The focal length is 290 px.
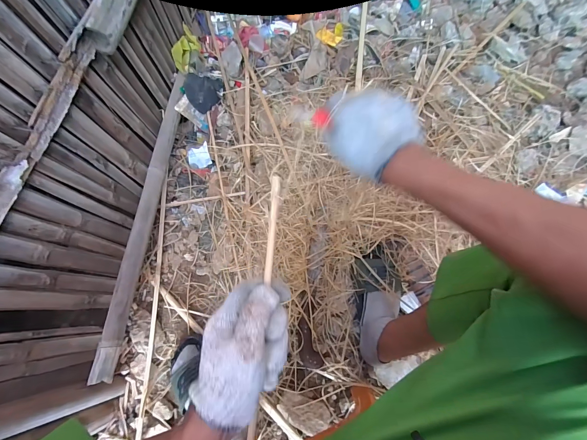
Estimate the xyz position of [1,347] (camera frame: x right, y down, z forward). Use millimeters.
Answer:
(-472, 206, 464)

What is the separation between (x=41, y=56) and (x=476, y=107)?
42.37 inches

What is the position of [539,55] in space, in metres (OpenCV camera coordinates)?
(0.855, -0.574, 0.998)

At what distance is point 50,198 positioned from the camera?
0.52 metres

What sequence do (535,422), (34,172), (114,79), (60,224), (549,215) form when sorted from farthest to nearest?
(114,79) > (60,224) > (34,172) > (535,422) > (549,215)

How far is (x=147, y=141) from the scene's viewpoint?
2.528 ft

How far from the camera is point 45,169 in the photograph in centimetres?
50.0

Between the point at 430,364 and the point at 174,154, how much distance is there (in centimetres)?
83.4

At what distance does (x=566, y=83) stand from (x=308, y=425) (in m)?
1.29

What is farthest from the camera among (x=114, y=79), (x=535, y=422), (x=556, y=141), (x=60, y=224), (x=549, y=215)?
(x=556, y=141)

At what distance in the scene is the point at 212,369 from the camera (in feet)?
0.88

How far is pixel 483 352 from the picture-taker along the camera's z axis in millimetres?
347

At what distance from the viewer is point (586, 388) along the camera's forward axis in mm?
266

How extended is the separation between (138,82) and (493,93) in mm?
1049

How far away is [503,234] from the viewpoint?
0.882 ft

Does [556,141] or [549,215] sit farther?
[556,141]

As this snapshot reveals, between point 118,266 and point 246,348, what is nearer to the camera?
point 246,348

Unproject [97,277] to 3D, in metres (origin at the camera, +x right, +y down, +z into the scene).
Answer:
(-0.435, 0.127, 0.636)

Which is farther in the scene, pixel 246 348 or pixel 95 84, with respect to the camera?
pixel 95 84

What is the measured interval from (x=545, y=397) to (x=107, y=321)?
2.425ft

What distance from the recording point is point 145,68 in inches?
29.38

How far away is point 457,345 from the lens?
0.38 metres

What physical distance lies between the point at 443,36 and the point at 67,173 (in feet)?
3.71
